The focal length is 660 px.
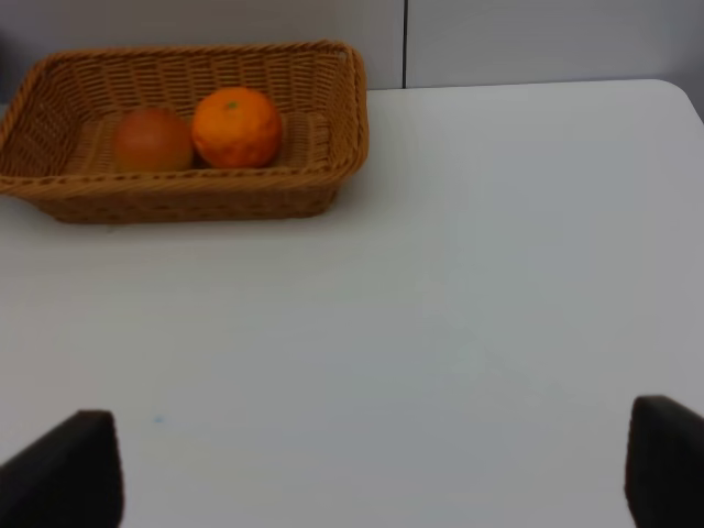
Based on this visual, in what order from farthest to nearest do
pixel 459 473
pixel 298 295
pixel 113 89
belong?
1. pixel 113 89
2. pixel 298 295
3. pixel 459 473

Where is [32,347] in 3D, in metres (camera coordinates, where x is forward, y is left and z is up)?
(0.472, 0.224, -0.055)

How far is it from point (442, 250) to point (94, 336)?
26.6 centimetres

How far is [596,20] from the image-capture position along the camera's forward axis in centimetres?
62.4

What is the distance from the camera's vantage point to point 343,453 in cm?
40.4

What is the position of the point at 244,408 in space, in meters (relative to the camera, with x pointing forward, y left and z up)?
(0.429, 0.068, -0.090)

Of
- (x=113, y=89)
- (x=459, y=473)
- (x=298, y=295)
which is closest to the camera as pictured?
(x=459, y=473)

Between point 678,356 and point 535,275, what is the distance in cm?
10.9

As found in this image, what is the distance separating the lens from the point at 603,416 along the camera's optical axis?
41.3cm

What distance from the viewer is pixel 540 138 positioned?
0.610 meters

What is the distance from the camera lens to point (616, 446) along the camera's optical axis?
399mm

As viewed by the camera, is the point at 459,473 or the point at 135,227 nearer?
the point at 459,473

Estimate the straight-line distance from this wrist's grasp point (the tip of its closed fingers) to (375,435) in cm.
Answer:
30.1

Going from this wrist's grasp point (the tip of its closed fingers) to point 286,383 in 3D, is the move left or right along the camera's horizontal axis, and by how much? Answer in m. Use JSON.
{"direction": "left", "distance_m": 0.047}

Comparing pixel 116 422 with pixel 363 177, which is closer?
pixel 116 422

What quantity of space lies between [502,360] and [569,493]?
0.313ft

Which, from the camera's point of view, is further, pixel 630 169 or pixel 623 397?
pixel 630 169

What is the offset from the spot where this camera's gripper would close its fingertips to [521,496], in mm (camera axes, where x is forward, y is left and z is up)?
(261, -93, -99)

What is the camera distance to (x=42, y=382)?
0.451m

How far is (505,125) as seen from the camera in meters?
0.626

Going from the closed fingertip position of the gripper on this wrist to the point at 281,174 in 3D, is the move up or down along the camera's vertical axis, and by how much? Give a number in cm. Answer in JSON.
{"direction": "up", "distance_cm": 10.0}

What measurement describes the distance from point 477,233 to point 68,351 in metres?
0.317

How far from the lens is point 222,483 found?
39.5cm

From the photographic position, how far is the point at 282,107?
642 millimetres

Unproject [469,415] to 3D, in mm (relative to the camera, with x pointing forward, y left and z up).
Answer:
(418, -75, -92)

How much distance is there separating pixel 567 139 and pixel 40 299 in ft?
1.524

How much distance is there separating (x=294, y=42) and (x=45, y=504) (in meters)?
0.571
